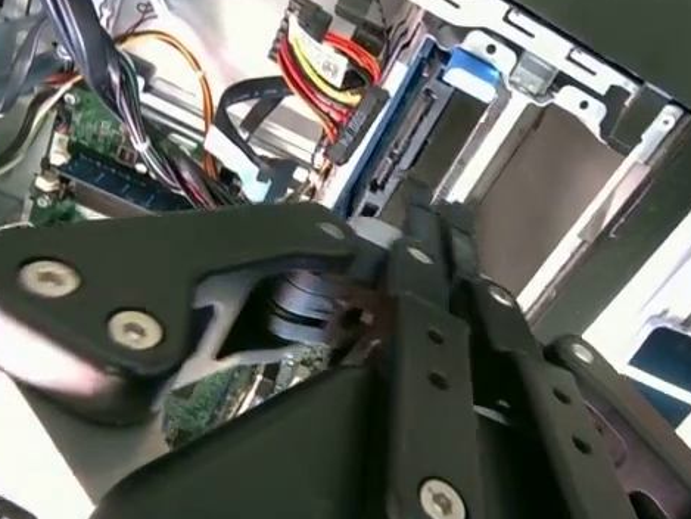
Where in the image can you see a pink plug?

The camera can't see the pink plug from here.

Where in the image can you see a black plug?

(351, 129)

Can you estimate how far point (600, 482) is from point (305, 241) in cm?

Approx. 6.2 centimetres.

